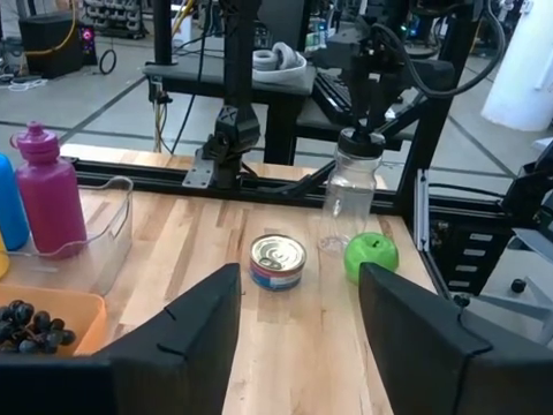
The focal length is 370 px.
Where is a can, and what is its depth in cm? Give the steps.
Pixel: (278, 251)
Edge pixels: (250, 262), (304, 262)
Size in pixels = 304 - 250 = 54 px
Physical size ≈ 7.8 cm
Distance from the camera = focal length · physical size / size in pixels = 370 · 7.8 / 54 = 53.4 cm
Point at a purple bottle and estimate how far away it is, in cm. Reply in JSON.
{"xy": [47, 174], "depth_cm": 49.5}
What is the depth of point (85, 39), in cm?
463.0
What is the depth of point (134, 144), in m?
3.071
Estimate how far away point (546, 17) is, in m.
3.632
